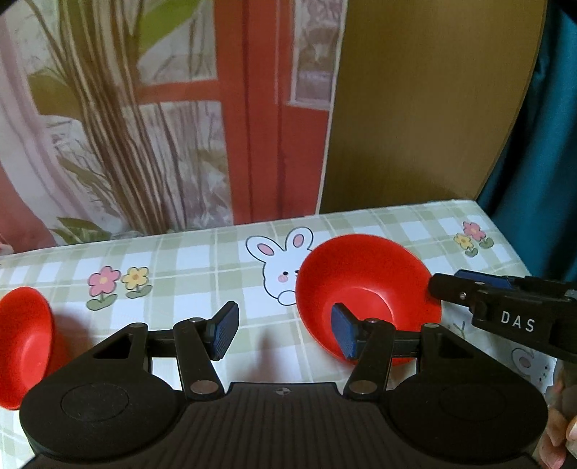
Prompt: Checking: how far is the spot at (385, 147) from my camera right now?
[A] 28 cm [B] 47 cm
Response: A

Prompt: does the spot at (468, 131) sit further than 60 cm away from the lens
[A] No [B] Yes
Response: A

Prompt: Checking: how far is the spot at (385, 147) from the spot at (468, 131)?
[A] 23 cm [B] 8 cm [C] 13 cm
Response: C

Prompt: what depth is the spot at (203, 151) at
[A] 11 cm [B] 24 cm
Response: B

Prompt: the camera and the spot at (86, 131) more than 10 cm apart?
[A] No [B] Yes
Response: B

